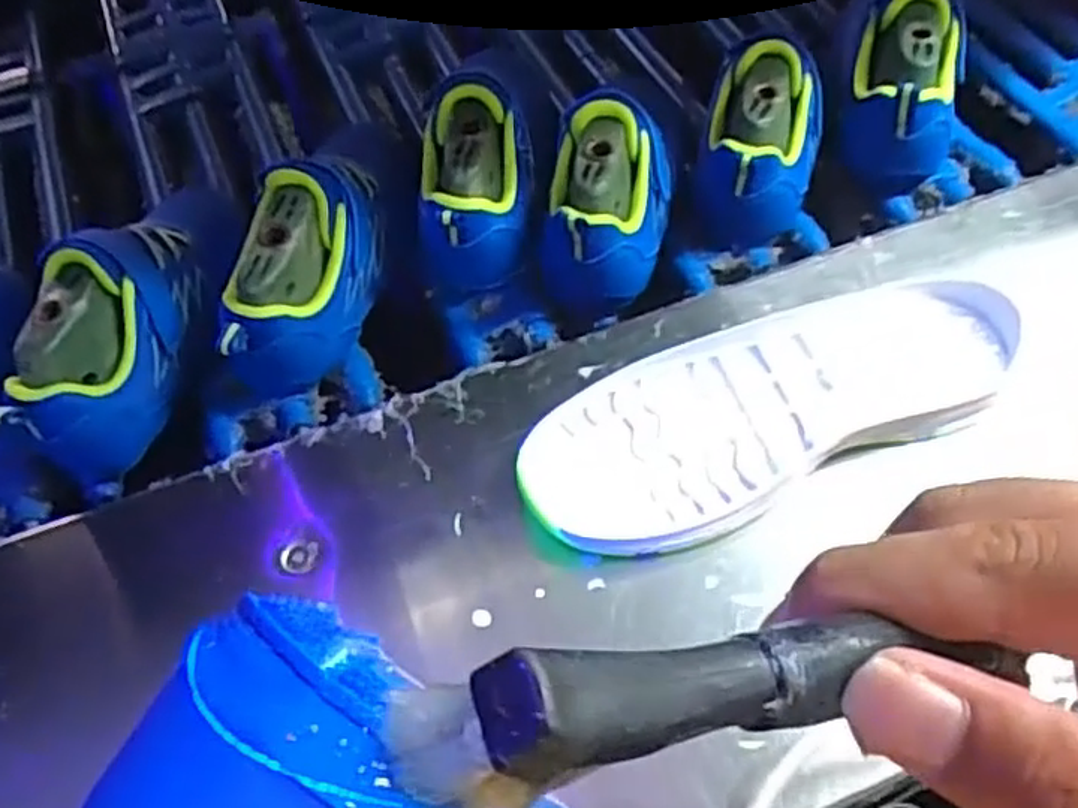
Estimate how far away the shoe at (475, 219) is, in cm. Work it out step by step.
Edge pixels: (484, 51), (468, 295)
Real span parallel to the image plane ≈ 13.4 cm
Span in the image = √((484 - 468)² + (295 - 51)²) = 245 px
Focal length ≈ 910 px
Distance from the camera = focal length × real span / span in the image = 910 × 13.4 / 245 = 49.8 cm
